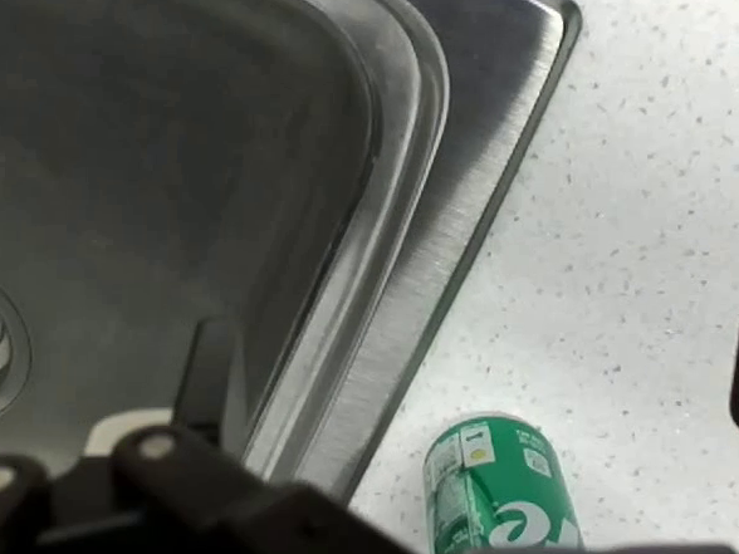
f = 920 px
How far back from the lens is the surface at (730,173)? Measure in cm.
36.5 cm
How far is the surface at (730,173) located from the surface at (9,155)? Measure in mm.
343 mm
